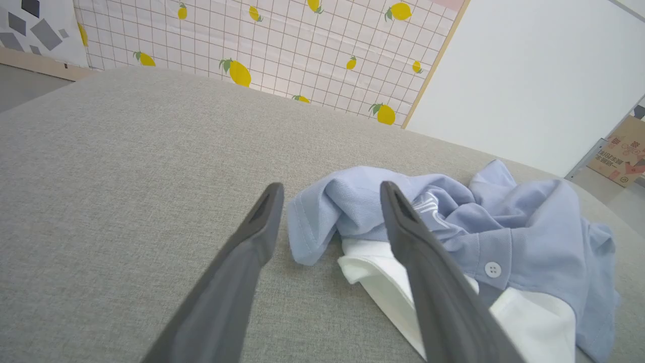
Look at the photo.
What depth would a depth sensor at the camera report for the lemon-print panel at (x=282, y=45) (millimetres)?
854 millimetres
When you look at this picture and think about how far things are from the camera, which would you say is nearer, the spot at pixel (x=151, y=54) or the white wall at (x=529, y=76)?
The spot at pixel (x=151, y=54)
Give me the depth of the white button at (x=493, y=269). (in millimetres)
194 millimetres
